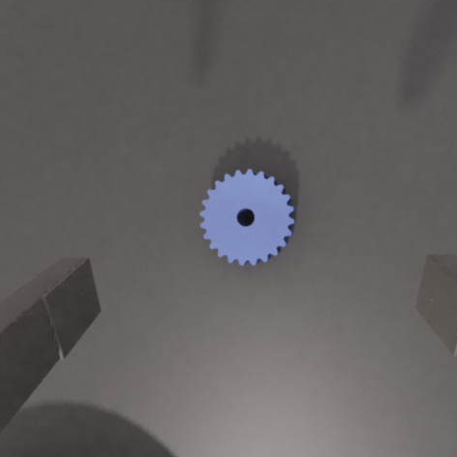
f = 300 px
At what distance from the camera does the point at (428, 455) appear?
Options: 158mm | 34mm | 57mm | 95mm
158mm
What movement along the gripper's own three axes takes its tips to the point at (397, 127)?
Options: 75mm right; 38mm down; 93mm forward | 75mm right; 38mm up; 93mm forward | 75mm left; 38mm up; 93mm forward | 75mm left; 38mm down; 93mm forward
75mm right; 38mm up; 93mm forward
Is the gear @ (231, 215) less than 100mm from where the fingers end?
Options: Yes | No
Yes
